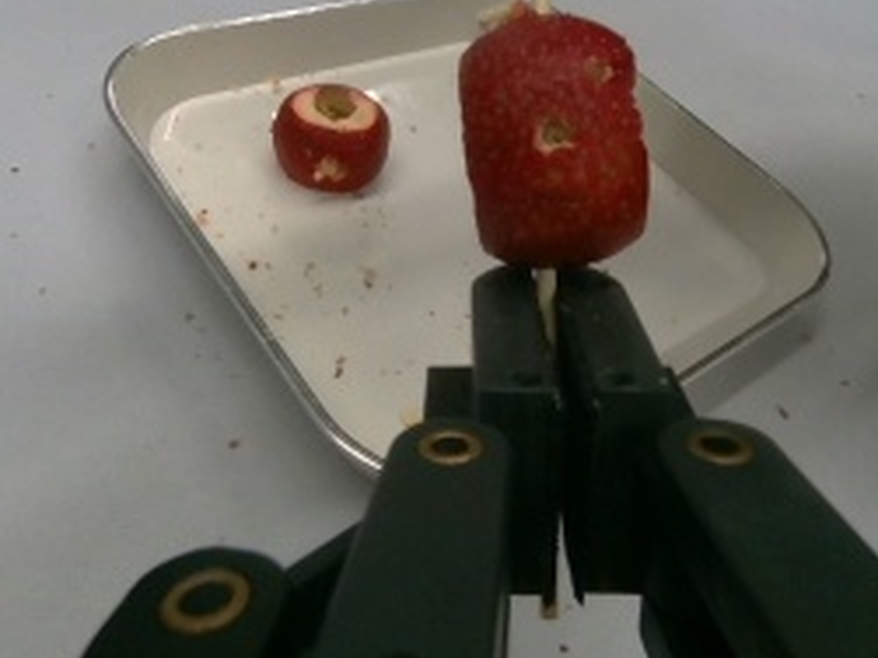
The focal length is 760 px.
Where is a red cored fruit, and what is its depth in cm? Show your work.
Location: (330, 127)
Edges: (274, 138), (386, 138)
Apparent span = 386 - 274 = 112 px
True span: about 2.7 cm
Depth = focal length * true span / apparent span = 760 * 2.7 / 112 = 18.3 cm
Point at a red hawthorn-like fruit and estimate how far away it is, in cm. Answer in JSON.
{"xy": [547, 78], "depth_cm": 7.7}
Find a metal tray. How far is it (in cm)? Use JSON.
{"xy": [344, 271], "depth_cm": 17.8}
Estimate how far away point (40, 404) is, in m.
0.14
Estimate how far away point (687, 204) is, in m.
0.23
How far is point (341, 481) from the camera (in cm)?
14.5
